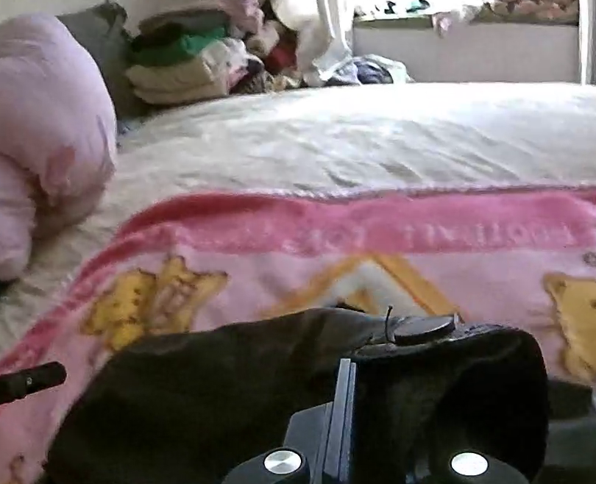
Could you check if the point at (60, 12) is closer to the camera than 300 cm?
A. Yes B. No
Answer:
A.
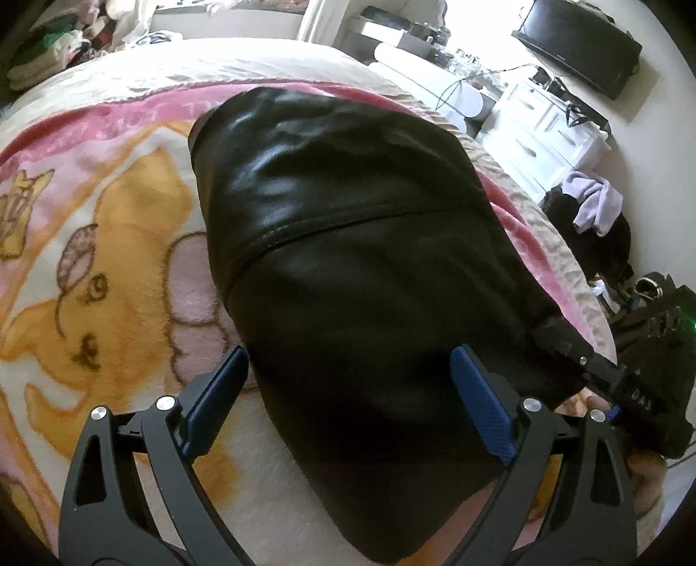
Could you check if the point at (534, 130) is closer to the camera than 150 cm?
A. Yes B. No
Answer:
A.
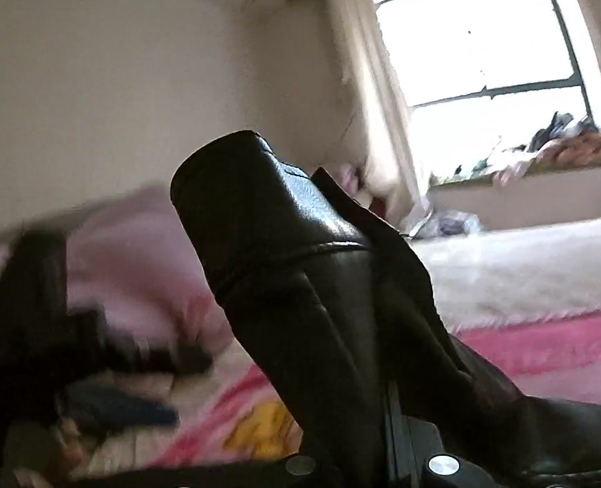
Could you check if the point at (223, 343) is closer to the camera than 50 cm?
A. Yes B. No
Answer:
B.
